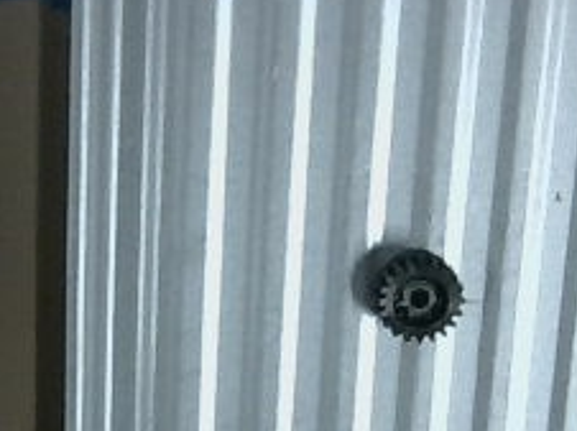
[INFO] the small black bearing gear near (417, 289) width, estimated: 23 mm.
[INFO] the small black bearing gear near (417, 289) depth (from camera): 292 mm.
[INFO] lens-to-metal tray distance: 286 mm.
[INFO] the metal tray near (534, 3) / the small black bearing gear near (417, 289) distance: 75 mm.
